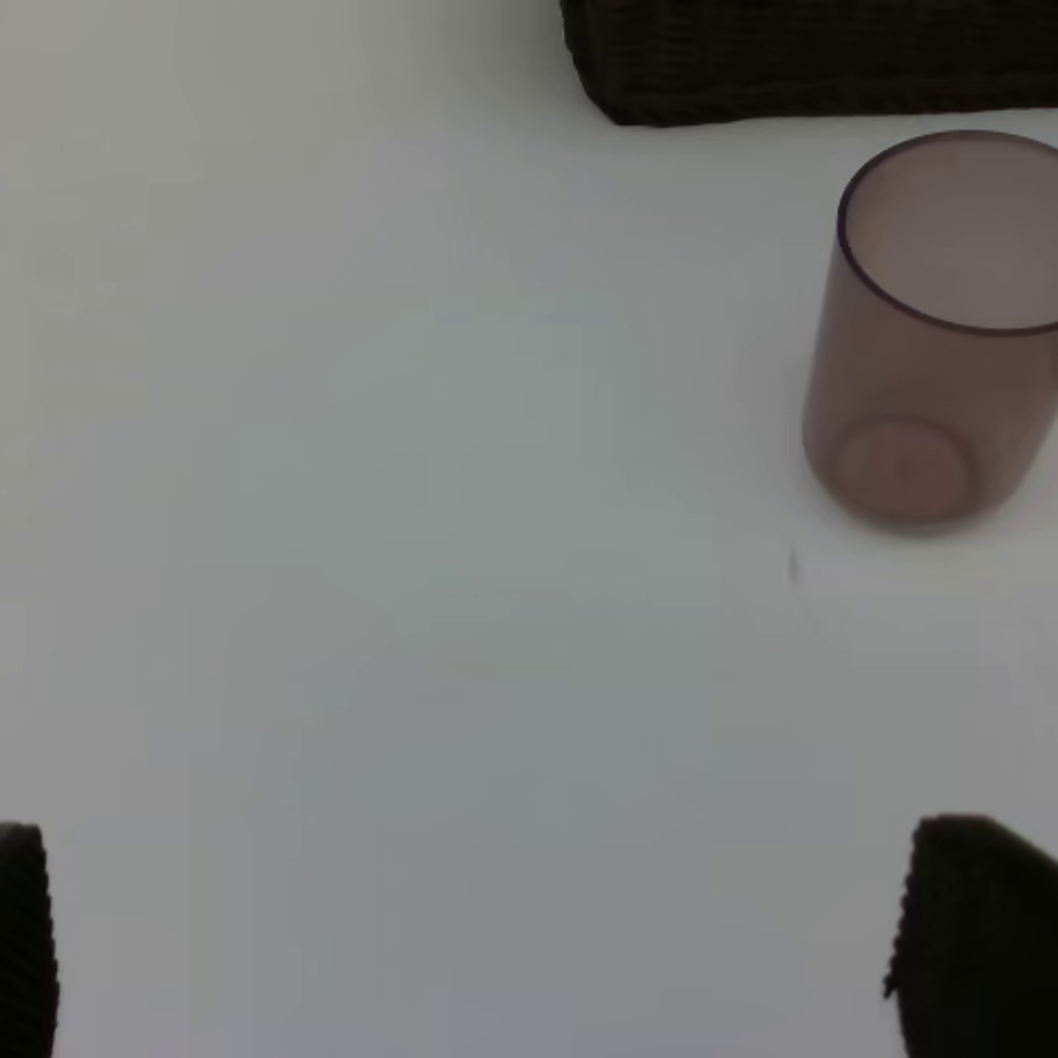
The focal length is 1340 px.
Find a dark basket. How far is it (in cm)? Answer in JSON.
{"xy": [657, 60], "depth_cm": 46.8}
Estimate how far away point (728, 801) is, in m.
0.354
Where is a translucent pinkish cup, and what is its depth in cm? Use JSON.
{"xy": [986, 247], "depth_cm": 37.0}
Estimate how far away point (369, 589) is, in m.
0.396
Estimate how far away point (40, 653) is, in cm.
39.2
